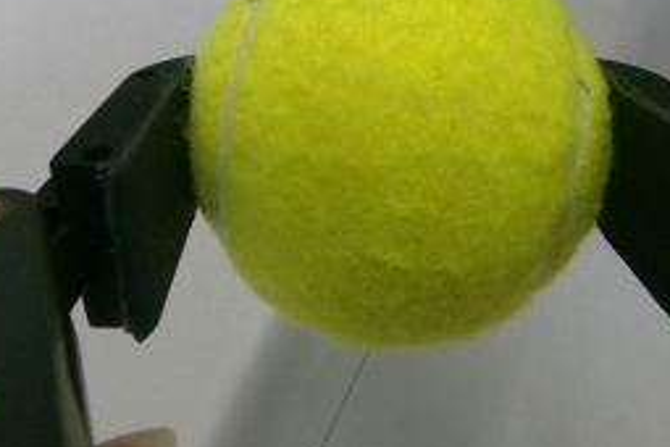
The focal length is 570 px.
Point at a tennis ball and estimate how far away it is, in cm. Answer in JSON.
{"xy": [400, 140], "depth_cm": 5.8}
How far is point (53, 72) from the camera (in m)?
0.198
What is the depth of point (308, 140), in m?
0.060
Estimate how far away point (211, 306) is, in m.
0.163
